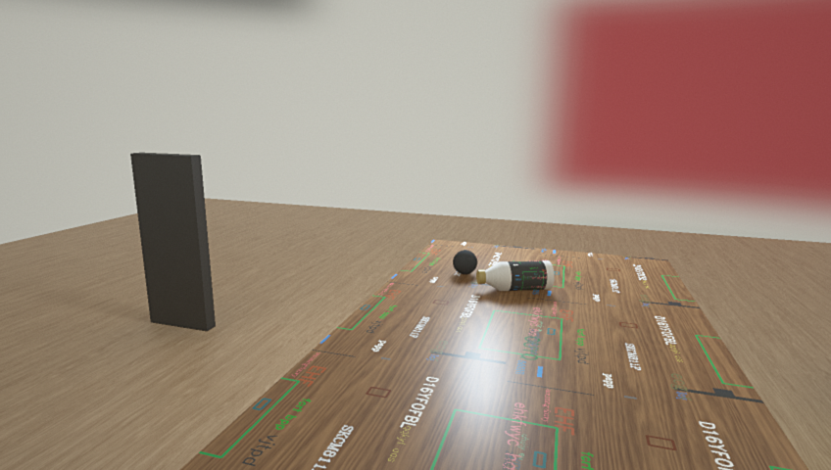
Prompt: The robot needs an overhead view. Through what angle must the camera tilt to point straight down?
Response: About 76 deg

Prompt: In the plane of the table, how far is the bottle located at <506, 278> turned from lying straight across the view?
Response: About 7 deg

